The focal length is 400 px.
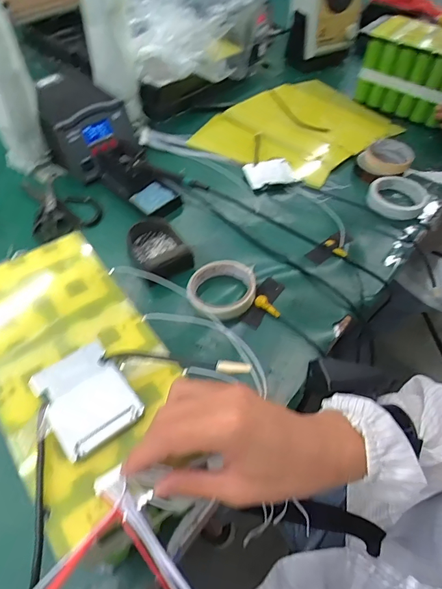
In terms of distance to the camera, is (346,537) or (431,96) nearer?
(346,537)

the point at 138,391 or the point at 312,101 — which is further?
the point at 312,101

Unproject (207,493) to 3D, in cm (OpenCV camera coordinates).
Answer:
(-0.9, 13.3, 26.7)

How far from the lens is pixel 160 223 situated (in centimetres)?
61.5

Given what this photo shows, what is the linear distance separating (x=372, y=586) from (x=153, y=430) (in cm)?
28.2

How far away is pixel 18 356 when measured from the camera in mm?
343

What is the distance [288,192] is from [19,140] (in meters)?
0.459

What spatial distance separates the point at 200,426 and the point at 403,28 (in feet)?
3.100

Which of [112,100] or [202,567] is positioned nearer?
[202,567]

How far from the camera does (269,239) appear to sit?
24.58 inches

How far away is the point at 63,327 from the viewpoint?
1.192 ft

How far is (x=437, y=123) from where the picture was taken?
82.1 cm

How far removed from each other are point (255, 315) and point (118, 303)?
21.7 centimetres

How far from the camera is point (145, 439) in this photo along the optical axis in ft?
0.843

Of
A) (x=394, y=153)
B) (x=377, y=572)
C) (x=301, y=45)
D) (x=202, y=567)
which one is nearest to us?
(x=377, y=572)

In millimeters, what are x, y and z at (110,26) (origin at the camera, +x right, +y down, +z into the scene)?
(-188, -456, 682)

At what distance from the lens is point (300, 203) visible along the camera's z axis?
2.243 feet

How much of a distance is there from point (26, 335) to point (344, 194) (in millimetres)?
546

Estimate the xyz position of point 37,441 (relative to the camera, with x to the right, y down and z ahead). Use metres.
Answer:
(-0.135, 0.108, 0.293)

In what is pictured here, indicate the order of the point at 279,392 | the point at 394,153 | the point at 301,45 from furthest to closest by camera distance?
the point at 301,45, the point at 394,153, the point at 279,392

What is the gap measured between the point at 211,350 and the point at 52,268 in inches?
8.30

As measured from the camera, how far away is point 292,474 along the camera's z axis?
0.851 ft

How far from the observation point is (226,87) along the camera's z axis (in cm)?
84.1
